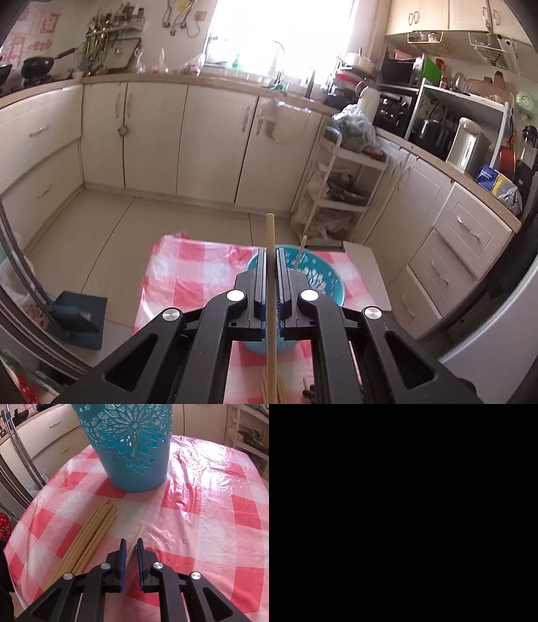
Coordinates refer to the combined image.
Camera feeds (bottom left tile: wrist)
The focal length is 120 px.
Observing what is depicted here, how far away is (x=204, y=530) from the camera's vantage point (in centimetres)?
13.0

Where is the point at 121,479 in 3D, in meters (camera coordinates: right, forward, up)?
(-0.019, 0.169, 0.048)

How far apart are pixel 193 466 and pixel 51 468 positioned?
1260 mm

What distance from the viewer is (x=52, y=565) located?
0.427 ft

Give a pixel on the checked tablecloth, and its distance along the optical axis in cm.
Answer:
[211,519], 13.6 cm

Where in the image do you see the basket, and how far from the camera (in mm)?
(132, 440), 115 mm

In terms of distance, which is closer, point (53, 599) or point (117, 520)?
point (53, 599)

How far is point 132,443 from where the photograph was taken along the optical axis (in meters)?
0.12

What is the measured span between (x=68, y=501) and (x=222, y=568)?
0.851 ft

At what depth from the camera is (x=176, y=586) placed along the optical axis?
0.06 metres

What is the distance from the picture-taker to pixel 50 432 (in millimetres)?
759

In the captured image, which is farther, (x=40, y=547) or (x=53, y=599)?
(x=40, y=547)

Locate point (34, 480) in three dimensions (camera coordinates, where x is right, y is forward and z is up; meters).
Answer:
(-0.547, 0.483, 0.180)

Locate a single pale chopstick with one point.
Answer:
[135, 541]

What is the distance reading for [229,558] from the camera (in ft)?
0.33

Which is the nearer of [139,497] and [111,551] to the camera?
[111,551]

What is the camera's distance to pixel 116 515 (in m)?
0.17

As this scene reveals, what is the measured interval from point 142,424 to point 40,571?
9.20 inches

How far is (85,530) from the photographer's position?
0.512 feet

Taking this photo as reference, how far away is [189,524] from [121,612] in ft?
0.42
